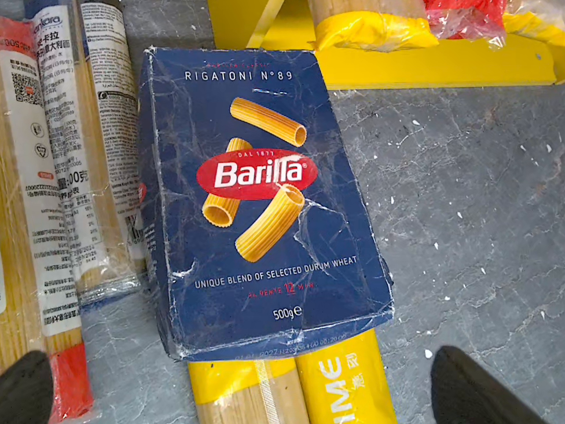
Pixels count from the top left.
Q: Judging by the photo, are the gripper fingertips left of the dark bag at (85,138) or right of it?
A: Right.
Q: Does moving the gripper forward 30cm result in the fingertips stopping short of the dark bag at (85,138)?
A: Nope.
